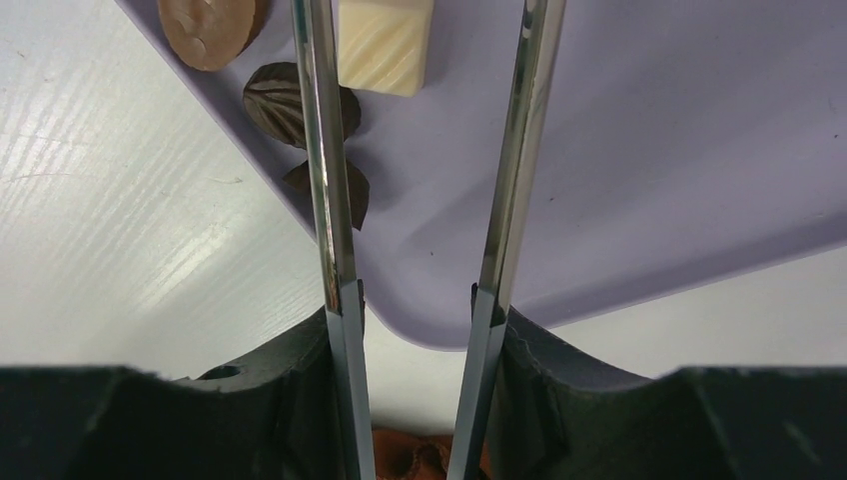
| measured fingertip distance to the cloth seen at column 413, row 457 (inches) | 6 |
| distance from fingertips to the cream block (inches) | 3 |
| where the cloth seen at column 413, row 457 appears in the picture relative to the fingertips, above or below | below |
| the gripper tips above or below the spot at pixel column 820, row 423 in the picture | above |
